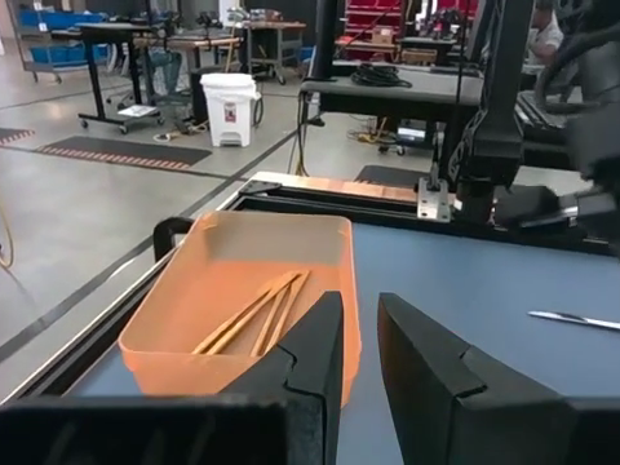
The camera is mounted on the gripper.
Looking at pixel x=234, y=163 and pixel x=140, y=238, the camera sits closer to pixel x=140, y=238.
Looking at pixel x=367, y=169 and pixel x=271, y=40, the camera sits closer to pixel x=367, y=169.
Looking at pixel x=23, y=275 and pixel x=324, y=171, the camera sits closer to pixel x=23, y=275.
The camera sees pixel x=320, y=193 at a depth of 0.73 m.
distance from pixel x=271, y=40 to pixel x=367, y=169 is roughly 3.26 m
